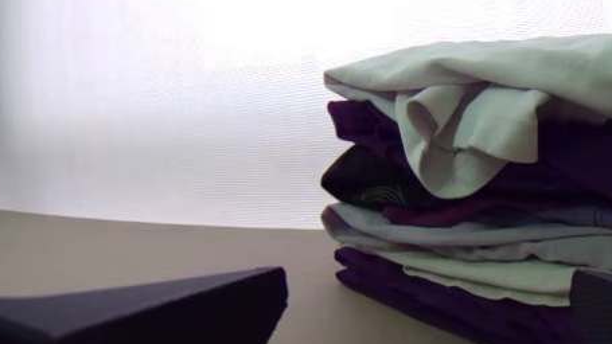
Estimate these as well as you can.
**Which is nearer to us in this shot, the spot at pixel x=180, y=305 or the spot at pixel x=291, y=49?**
The spot at pixel x=180, y=305

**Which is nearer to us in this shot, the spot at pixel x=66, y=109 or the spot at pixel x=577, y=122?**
The spot at pixel x=577, y=122

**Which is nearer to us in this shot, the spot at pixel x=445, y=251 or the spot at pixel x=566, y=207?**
The spot at pixel x=566, y=207

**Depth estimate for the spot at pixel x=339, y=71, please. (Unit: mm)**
408mm

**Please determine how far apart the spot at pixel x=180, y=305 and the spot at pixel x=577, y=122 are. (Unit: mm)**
242mm

